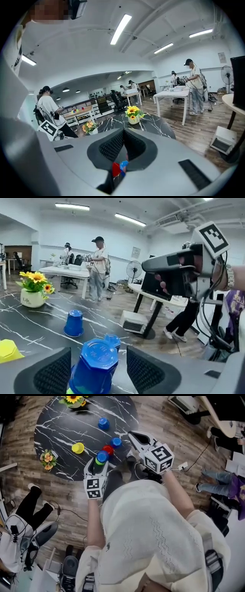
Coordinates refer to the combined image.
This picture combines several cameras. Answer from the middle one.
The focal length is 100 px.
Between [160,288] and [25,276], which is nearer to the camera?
[25,276]

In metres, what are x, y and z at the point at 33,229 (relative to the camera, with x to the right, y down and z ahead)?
(-3.758, -3.194, 2.653)

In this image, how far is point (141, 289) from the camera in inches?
57.07

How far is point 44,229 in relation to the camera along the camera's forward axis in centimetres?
319.8

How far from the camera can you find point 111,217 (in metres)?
4.061

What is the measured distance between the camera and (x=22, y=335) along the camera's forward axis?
7.37 inches

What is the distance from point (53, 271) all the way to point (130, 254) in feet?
15.724

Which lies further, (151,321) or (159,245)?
(159,245)

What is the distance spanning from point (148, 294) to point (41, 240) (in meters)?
5.466

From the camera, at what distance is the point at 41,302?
1.187 feet

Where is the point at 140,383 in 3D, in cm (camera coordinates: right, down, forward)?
(1.8, 7.0, 6.3)

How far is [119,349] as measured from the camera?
1.041 ft

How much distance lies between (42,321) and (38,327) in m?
0.042

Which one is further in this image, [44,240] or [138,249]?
[138,249]

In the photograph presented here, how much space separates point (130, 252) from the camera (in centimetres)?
532.0

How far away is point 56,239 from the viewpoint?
362.9 centimetres

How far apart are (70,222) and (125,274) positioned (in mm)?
4005

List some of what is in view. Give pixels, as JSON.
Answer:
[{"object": "blue cup", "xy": [94, 365]}]
